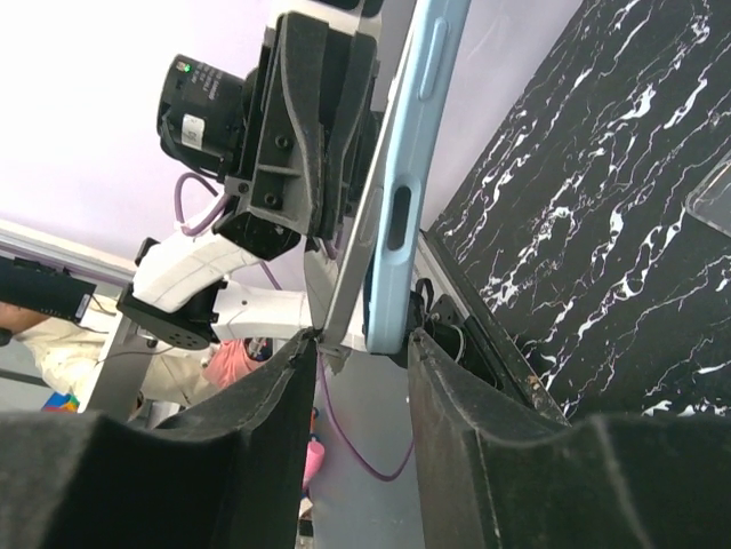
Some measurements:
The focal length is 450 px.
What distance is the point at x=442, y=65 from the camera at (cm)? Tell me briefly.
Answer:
Somewhere near 10.9 centimeters.
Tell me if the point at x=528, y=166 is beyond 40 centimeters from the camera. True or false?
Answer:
true
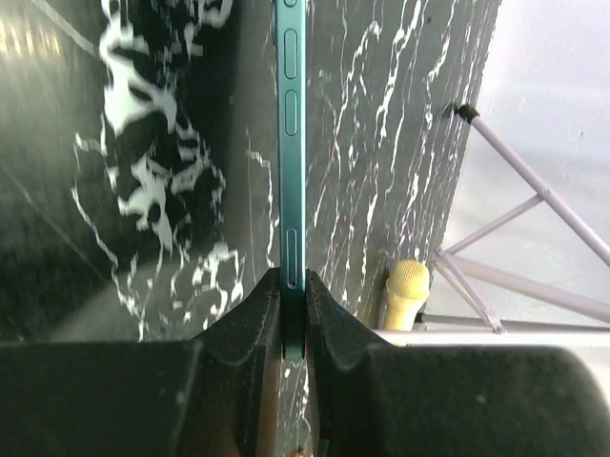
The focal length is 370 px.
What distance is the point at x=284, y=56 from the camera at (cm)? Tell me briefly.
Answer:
Somewhere near 10.0 centimeters.
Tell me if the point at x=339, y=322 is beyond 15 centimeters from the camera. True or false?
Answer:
false
